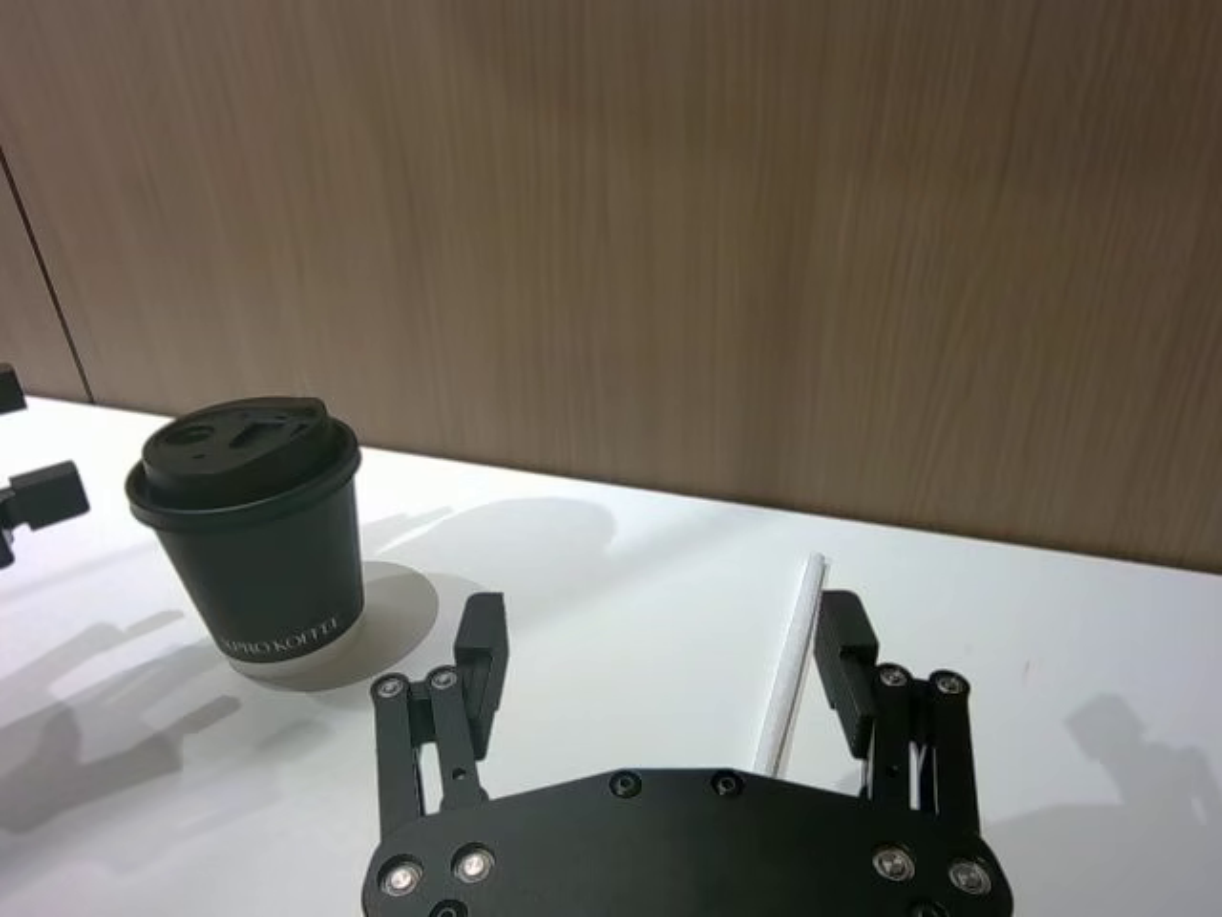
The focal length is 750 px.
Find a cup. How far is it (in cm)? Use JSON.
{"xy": [243, 491], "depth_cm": 27.5}
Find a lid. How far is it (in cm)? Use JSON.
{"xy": [249, 449], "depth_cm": 28.4}
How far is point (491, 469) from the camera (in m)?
0.491
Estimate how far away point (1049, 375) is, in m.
0.353
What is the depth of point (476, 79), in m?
0.370
